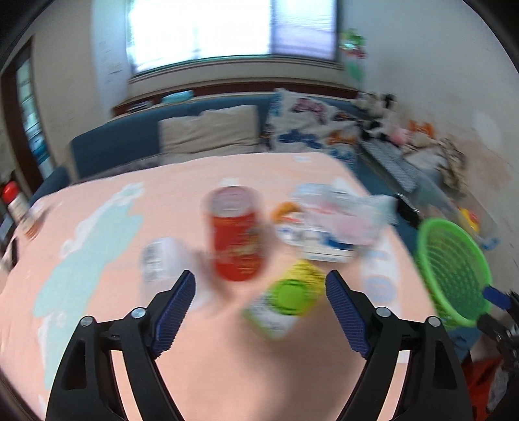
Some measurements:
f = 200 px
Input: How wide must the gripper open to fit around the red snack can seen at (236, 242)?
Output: 6 centimeters
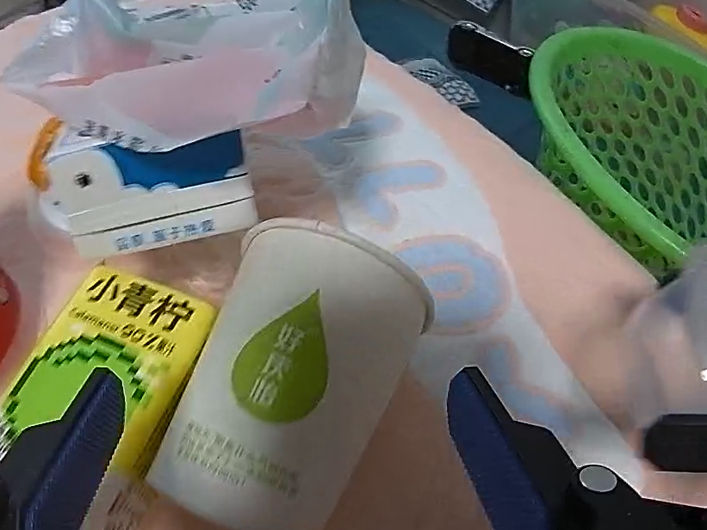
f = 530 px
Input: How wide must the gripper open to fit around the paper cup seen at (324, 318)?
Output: 5 centimeters
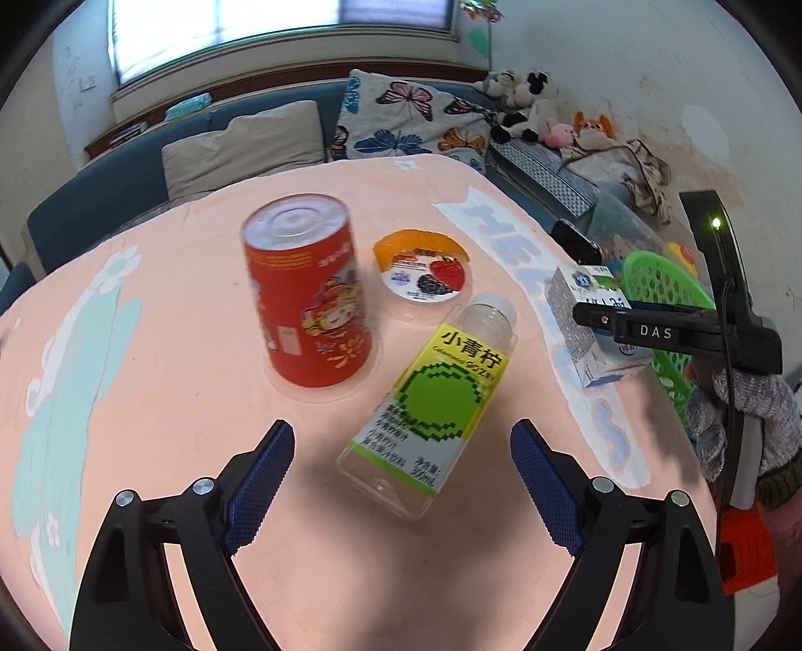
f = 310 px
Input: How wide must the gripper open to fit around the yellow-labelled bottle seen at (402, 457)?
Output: 5 centimeters
